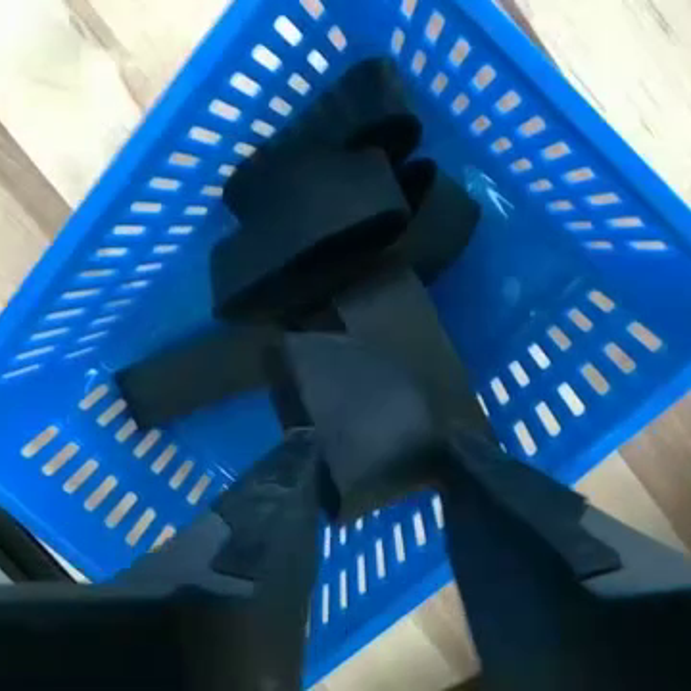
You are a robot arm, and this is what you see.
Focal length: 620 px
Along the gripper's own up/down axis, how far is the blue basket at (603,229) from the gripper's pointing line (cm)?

3.1 up

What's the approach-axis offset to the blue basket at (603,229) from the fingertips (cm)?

4.4

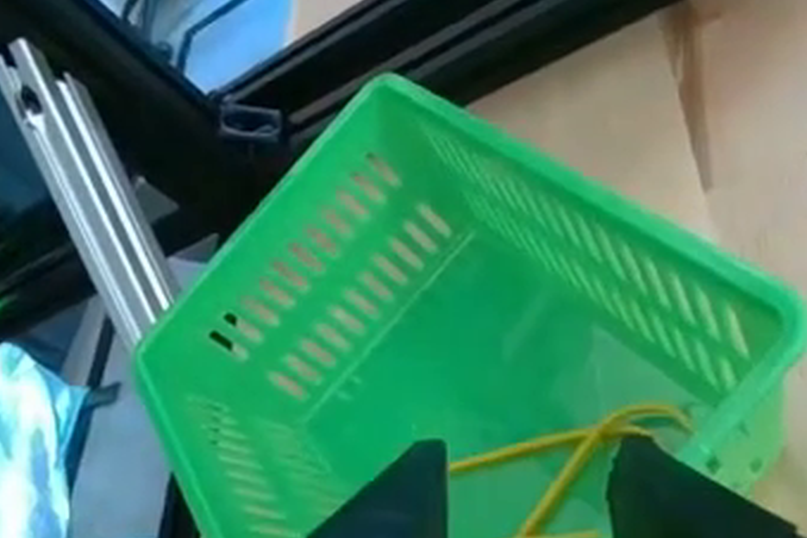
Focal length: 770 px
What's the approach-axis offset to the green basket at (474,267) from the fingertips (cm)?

14.1

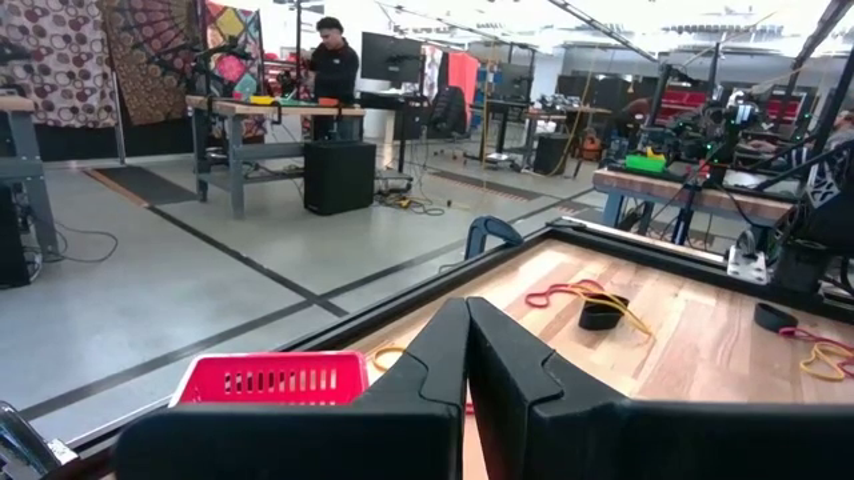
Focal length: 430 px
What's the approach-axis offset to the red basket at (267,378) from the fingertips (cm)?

14.5

